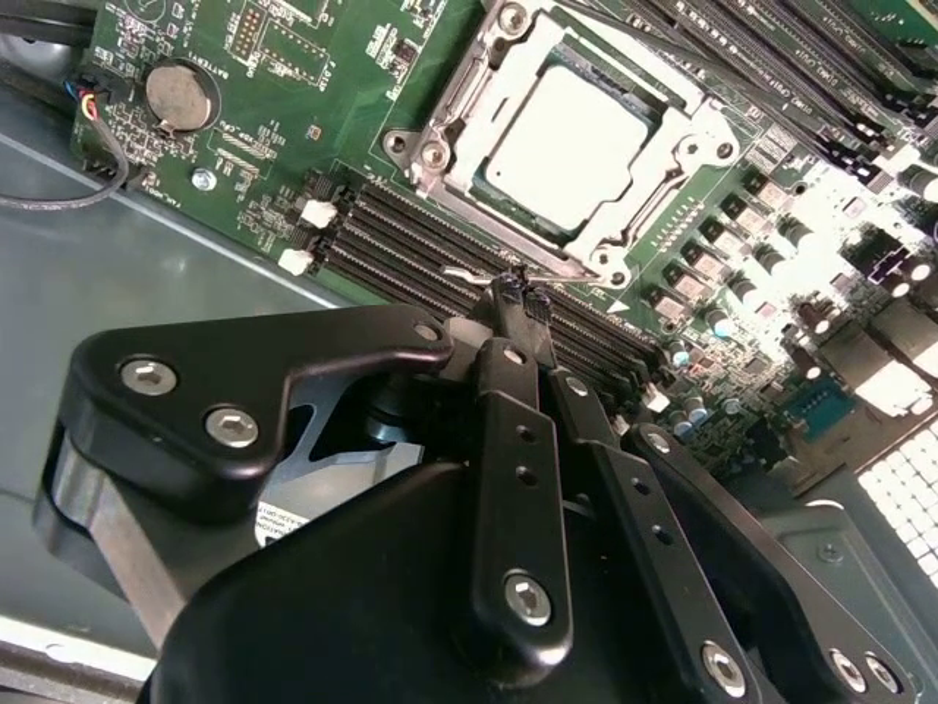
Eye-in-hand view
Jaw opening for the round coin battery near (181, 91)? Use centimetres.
~2.3 centimetres.
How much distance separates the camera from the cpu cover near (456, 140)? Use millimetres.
~188 millimetres.
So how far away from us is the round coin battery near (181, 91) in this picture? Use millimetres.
~180 millimetres.
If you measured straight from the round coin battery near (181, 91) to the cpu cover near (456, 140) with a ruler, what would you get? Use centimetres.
~8.8 centimetres.
